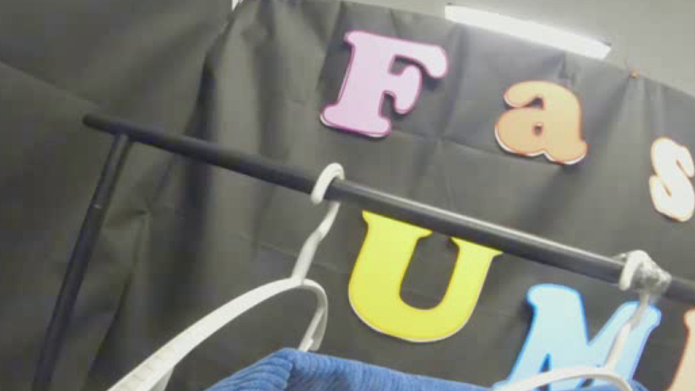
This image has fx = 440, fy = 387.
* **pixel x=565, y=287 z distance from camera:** 0.873 m
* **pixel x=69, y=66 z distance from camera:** 0.715 m
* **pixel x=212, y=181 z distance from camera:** 0.947 m
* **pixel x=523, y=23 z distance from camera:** 3.116 m
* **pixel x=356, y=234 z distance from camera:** 0.992 m
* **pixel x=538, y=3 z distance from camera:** 2.846 m
